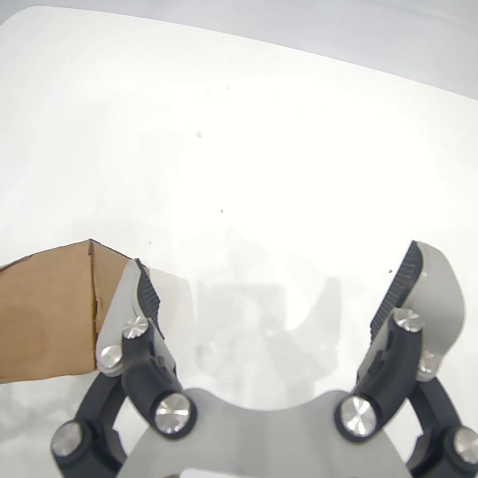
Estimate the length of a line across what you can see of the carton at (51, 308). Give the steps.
Physical span: about 8.0 cm
Opposite edges: (45, 378), (58, 247)
Apparent span = sqrt((58 - 45)^2 + (378 - 247)^2) = 132 px
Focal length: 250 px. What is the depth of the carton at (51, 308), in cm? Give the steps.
Distance from the camera = focal length * physical span / apparent span = 250 * 8.0 / 132 = 15.2 cm
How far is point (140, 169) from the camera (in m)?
0.278
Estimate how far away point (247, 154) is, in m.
0.281
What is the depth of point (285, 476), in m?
0.048
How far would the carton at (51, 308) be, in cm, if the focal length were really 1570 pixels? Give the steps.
Distance from the camera = focal length * physical span / apparent span = 1570 * 8.0 / 132 = 95.2 cm
